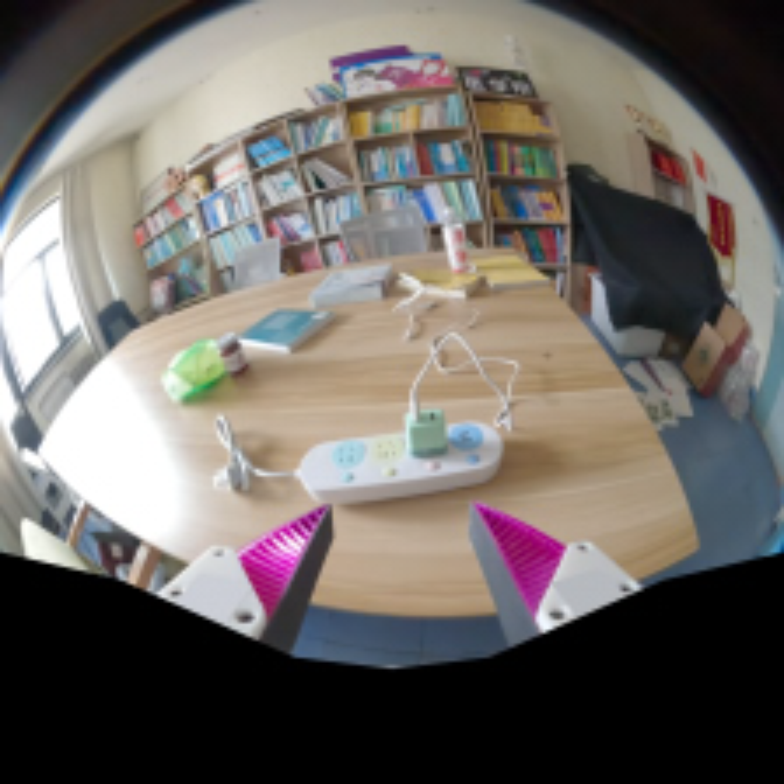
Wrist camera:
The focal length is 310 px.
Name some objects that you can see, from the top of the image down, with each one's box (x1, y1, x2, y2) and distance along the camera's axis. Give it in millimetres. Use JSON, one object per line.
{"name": "wooden bookshelf", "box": [186, 84, 570, 301], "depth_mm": 1918}
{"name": "wooden bookshelf", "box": [133, 186, 217, 308], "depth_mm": 2308}
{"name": "gray chair", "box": [340, 203, 430, 262], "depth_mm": 1673}
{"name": "white bottle", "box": [441, 206, 469, 273], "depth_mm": 781}
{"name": "gray chair", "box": [224, 238, 284, 290], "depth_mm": 2246}
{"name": "gray book", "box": [308, 262, 392, 308], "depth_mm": 880}
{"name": "teal book", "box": [242, 308, 336, 354], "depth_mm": 759}
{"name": "white charging cable", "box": [410, 332, 522, 430], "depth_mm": 407}
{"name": "small dark bottle", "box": [217, 332, 248, 374], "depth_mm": 622}
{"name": "green plastic bag", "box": [161, 340, 224, 402], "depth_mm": 617}
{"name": "green charger", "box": [406, 410, 448, 458], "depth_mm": 326}
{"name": "white charging cable", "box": [214, 413, 298, 490], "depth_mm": 390}
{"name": "white power strip", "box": [298, 424, 504, 504], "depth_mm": 342}

